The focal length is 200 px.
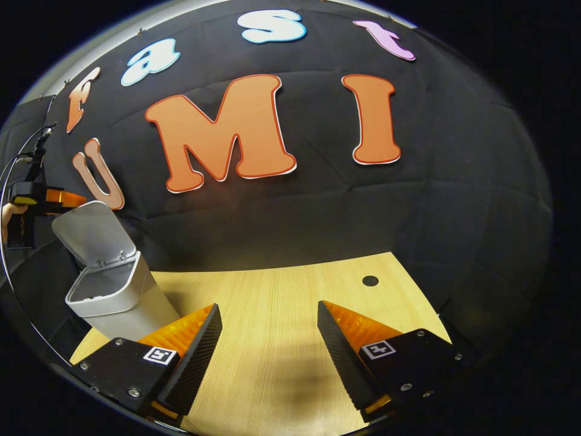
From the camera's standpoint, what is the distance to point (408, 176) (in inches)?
20.42

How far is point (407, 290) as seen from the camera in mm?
506

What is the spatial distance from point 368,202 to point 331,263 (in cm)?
27.6

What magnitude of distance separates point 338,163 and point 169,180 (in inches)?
18.24

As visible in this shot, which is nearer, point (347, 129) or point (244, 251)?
point (347, 129)

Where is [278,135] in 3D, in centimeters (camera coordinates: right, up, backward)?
(-2.4, 22.6, -43.3)

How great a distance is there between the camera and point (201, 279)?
0.64m

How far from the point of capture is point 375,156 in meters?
0.48

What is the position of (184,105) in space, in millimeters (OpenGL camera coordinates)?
(-253, 331, -361)

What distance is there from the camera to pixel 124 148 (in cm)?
39.1

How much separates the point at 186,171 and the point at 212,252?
0.32 m

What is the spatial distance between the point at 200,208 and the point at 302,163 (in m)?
0.32

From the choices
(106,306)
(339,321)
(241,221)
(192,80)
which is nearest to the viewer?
(339,321)

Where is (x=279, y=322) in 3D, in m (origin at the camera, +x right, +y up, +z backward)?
(-0.019, -0.324, -0.466)

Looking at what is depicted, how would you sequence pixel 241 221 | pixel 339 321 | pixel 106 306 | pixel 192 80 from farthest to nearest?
pixel 241 221 → pixel 192 80 → pixel 106 306 → pixel 339 321

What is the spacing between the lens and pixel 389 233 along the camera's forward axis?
619 millimetres

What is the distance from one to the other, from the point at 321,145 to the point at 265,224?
11.54 inches

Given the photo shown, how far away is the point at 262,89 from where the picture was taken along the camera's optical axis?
36.7cm

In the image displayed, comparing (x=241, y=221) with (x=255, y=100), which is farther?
(x=241, y=221)

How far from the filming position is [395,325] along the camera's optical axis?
397 millimetres

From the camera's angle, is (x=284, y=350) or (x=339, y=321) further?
(x=284, y=350)

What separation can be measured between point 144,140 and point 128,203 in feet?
0.84

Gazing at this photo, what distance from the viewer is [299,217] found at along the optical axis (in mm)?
560
